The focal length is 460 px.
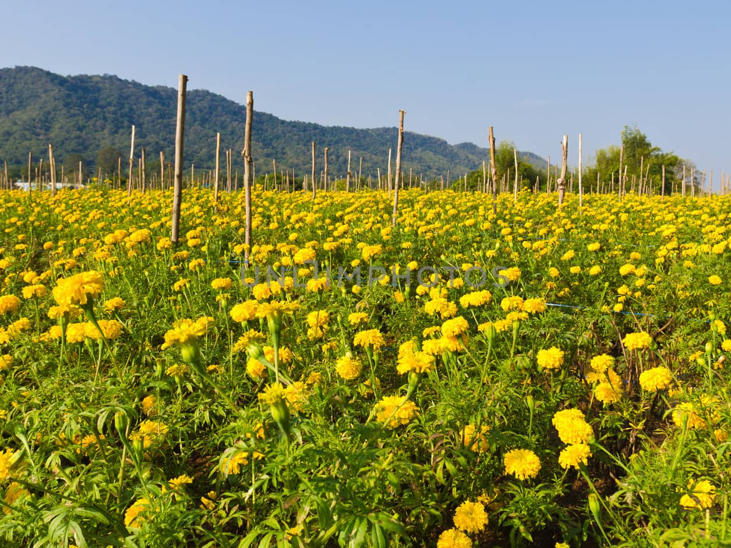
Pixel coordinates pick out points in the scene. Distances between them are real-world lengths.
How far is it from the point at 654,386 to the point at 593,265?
300 cm

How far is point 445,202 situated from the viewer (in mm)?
10036

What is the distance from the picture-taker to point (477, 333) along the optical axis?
3.42 meters

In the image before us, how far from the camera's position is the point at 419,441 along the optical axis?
215 centimetres

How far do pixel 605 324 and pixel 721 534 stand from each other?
103 inches

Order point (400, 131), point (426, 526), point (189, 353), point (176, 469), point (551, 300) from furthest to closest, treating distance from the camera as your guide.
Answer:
point (400, 131), point (551, 300), point (176, 469), point (426, 526), point (189, 353)

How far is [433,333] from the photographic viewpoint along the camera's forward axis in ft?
9.20

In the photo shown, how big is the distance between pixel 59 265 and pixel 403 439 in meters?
4.45

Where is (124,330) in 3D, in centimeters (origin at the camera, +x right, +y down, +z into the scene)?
(-177, 42, 343)

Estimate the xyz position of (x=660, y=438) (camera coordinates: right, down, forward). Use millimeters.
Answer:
(1756, 977, 2718)

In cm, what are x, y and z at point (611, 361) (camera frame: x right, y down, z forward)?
(127, 45, 237)

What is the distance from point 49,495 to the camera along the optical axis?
1620 millimetres

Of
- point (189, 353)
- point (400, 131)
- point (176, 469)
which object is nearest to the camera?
point (189, 353)

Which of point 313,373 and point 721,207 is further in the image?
point 721,207

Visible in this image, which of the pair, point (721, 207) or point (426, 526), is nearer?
point (426, 526)

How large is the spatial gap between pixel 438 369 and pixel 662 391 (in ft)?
4.66

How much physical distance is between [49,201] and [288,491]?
444 inches

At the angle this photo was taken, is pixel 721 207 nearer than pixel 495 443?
No

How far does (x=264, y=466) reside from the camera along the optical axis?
149cm

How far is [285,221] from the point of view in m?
7.53

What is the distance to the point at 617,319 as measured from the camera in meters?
4.12

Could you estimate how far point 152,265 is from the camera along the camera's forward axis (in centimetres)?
509

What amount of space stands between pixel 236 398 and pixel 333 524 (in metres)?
1.28
